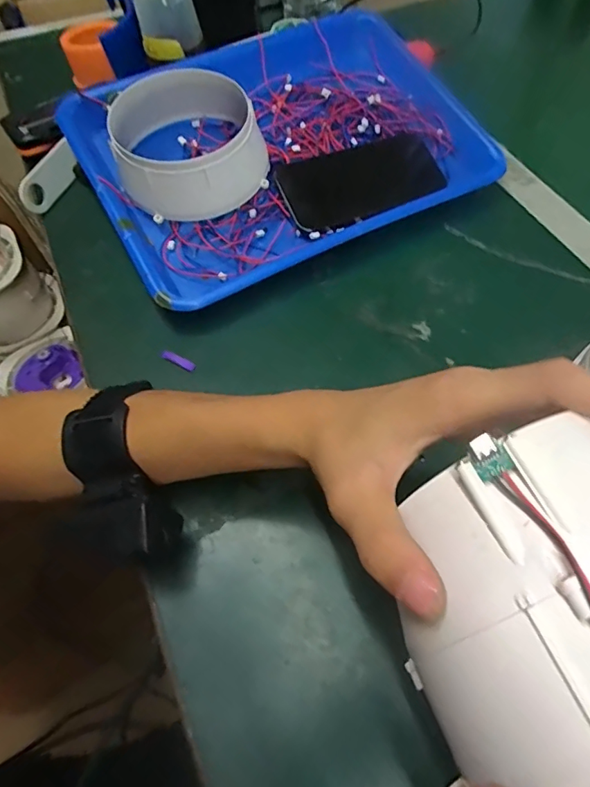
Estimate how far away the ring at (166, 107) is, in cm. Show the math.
Edges: (108, 142), (265, 142)
Actual span ≈ 13.4 cm
Apparent span = 265 − 108 = 157 px
Focal length ≈ 500 px
Depth = focal length × actual span ÷ apparent span = 500 × 13.4 ÷ 157 = 42.7 cm
